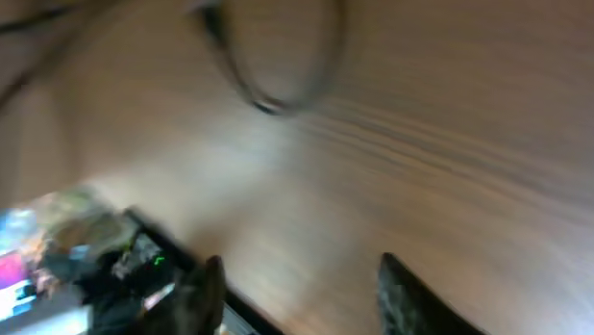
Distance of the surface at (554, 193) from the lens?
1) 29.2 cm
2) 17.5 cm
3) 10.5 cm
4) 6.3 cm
2) 17.5 cm
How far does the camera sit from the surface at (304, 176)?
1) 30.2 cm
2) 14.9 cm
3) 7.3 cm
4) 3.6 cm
1) 30.2 cm
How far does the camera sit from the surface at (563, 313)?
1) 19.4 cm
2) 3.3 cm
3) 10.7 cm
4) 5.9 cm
1) 19.4 cm
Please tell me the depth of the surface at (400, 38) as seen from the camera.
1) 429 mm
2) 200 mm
2) 200 mm
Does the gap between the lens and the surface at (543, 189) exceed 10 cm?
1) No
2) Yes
2) Yes
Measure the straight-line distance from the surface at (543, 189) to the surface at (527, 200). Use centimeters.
1.1 cm.
